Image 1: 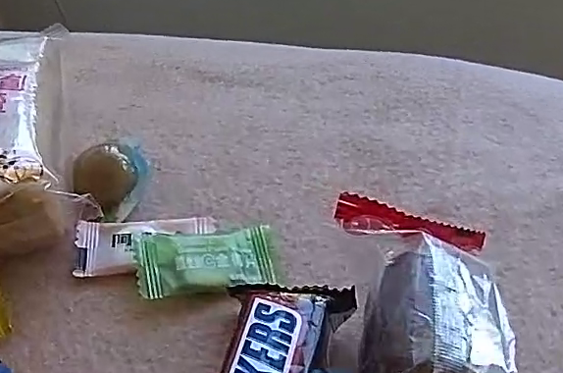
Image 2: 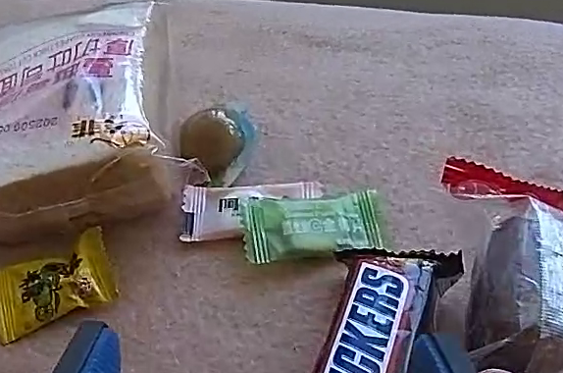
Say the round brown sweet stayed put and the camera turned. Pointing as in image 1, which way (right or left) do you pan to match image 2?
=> Left.
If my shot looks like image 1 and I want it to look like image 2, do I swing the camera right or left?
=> Left.
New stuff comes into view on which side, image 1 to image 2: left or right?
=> Left.
